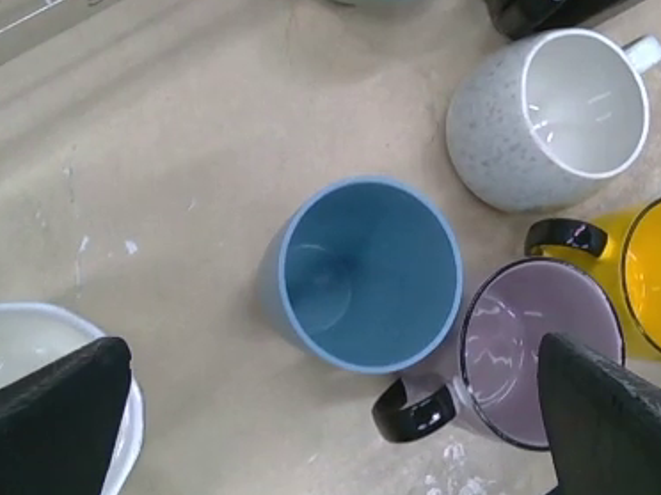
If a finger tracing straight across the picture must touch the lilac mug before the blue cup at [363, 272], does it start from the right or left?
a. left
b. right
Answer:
b. right
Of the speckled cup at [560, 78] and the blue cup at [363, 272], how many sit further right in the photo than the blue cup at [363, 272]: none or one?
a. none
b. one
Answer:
b. one
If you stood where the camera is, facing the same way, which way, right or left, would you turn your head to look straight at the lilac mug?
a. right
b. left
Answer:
a. right
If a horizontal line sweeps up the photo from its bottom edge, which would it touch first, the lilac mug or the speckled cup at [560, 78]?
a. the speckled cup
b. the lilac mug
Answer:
b. the lilac mug
